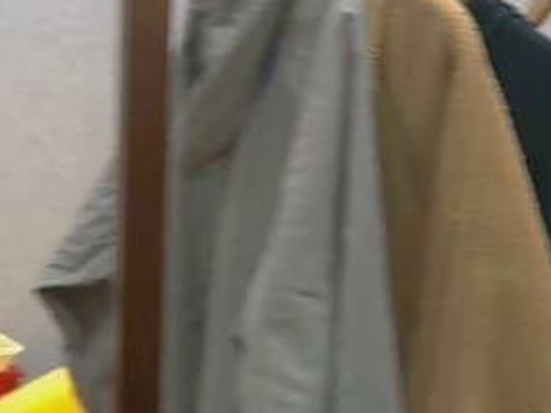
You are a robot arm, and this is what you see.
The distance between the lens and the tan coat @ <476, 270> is 43.8 centimeters.
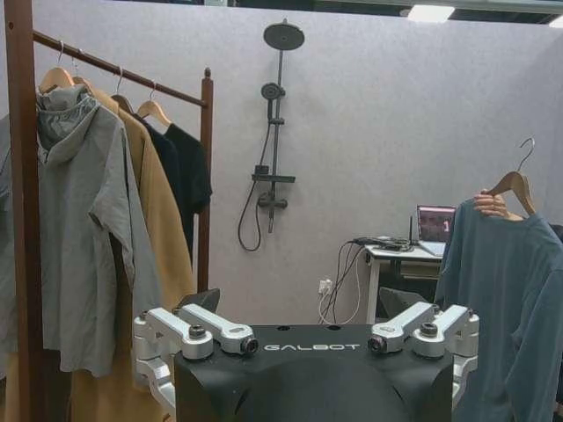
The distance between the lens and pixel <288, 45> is 193.6 centimeters.
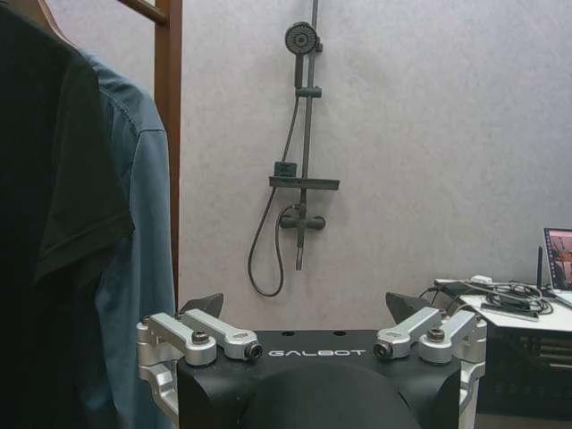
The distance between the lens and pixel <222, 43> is 146.8 centimeters.
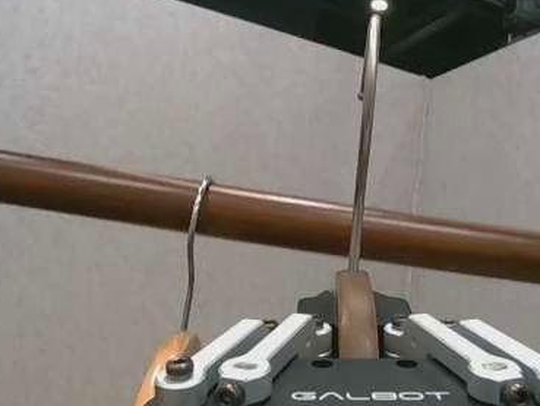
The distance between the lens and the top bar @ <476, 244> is 24.2 centimeters.
